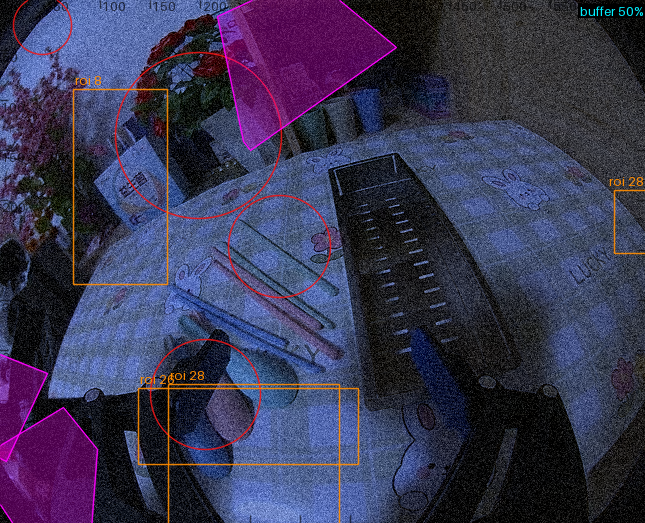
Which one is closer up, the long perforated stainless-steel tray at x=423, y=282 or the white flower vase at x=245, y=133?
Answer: the long perforated stainless-steel tray
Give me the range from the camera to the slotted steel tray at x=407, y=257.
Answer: approx. 22.9 centimetres
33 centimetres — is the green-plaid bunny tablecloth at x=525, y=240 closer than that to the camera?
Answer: yes
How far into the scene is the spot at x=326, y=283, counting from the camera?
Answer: approx. 23.9 centimetres
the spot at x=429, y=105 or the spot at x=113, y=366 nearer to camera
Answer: the spot at x=113, y=366
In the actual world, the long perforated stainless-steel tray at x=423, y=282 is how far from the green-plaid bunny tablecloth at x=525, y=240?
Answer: approx. 12.9 centimetres
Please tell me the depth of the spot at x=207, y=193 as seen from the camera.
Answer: approx. 51.9 centimetres
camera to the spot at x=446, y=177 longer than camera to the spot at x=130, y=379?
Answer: yes
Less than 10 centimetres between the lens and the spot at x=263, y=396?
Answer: no
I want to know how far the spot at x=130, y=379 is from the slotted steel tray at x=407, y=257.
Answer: approx. 35.9 centimetres
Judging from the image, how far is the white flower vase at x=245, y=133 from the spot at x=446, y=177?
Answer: approx. 39.6 centimetres
